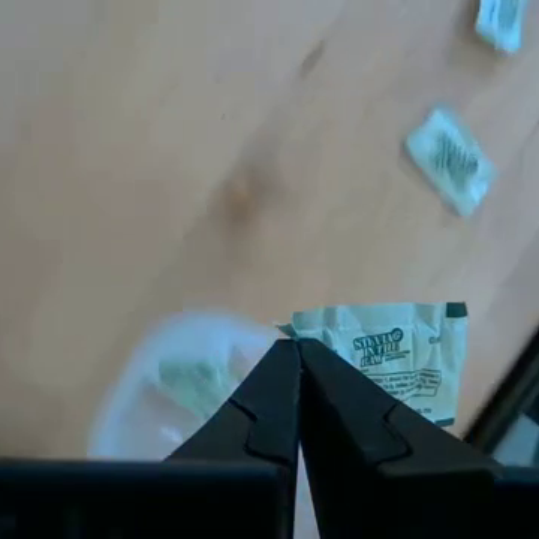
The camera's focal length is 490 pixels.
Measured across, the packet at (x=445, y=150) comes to 0.04 m.
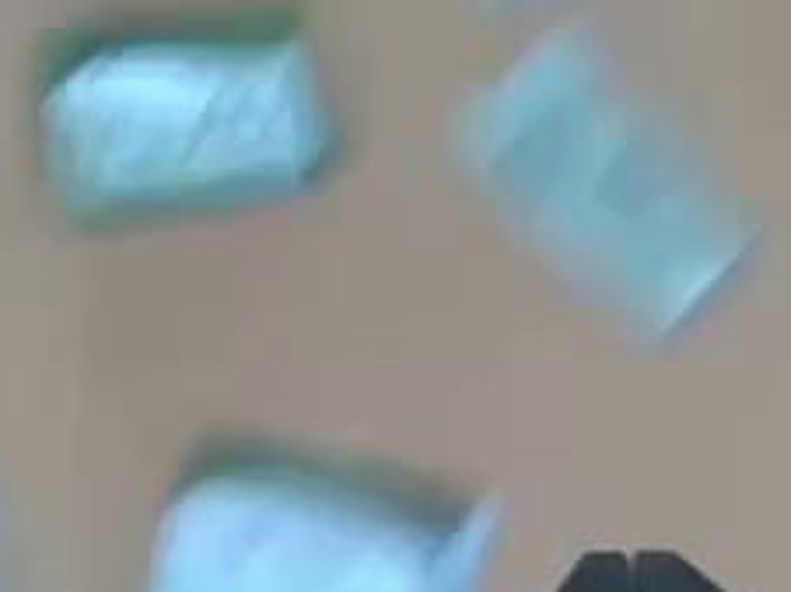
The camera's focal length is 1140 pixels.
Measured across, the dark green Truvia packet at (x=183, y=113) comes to 0.05 m.
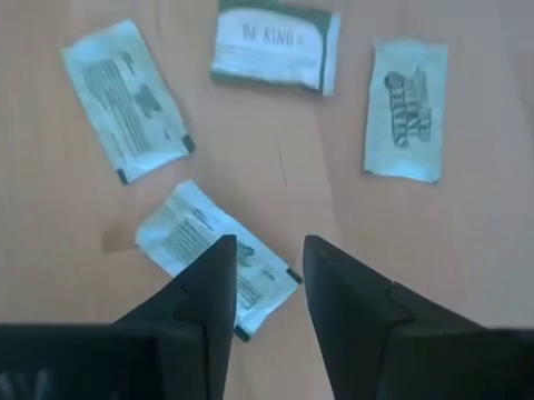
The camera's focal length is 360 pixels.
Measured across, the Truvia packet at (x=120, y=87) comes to 0.03 m.
